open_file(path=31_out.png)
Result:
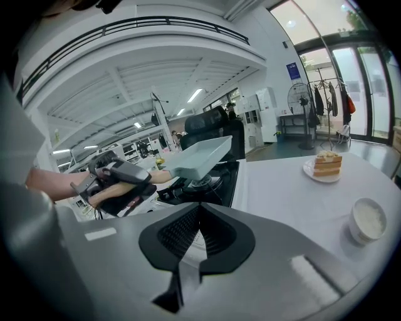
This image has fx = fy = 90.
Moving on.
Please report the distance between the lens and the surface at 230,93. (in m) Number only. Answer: 3.72
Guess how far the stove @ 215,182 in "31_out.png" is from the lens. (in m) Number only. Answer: 0.24
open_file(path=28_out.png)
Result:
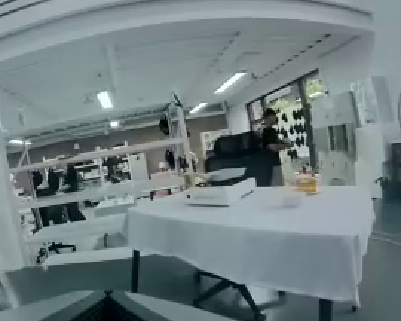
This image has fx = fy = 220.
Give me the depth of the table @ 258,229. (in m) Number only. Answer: 0.75
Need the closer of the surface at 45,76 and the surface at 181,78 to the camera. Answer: surface at 45,76
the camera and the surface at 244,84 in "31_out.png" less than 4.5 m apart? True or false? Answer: True.
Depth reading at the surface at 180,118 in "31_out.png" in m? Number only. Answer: 4.33
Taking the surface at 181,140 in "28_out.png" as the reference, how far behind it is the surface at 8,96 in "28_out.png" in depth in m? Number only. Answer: 0.61
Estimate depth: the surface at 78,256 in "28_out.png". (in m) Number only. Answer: 2.23
